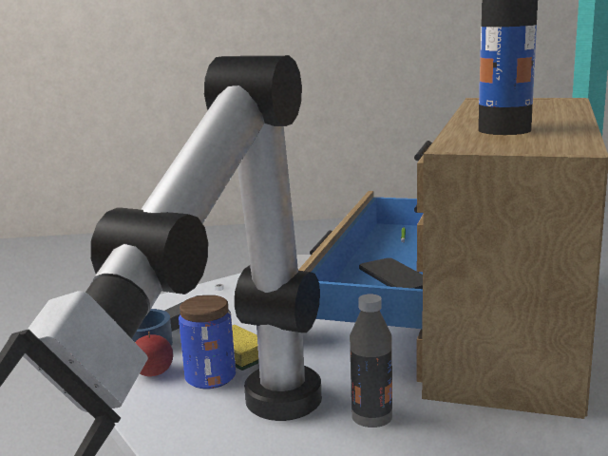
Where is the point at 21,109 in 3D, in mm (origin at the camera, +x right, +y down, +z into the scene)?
(-1546, -647, 3979)

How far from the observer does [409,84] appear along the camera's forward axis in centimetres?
407.4

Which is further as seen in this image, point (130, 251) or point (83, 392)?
point (130, 251)

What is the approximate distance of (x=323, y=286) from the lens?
107.1cm

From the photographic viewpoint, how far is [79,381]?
65.2cm

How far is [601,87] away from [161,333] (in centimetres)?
225.1

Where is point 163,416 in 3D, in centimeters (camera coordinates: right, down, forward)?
(-20.0, 26.9, 103.7)

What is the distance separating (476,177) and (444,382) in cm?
30.3

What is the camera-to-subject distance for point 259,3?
3.894m

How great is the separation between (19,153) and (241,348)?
3.300m

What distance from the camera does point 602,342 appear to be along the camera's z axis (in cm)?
119.4

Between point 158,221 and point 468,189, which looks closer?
point 158,221

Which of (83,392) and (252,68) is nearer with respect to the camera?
(83,392)

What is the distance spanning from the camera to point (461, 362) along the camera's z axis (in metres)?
1.015

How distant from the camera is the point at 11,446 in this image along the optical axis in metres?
2.176

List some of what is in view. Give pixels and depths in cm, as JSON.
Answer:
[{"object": "bottle", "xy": [370, 365], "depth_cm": 95.9}, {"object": "phone", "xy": [392, 274], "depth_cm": 122.3}]

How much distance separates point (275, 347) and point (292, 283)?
0.324 feet

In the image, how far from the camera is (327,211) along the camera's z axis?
4264 mm
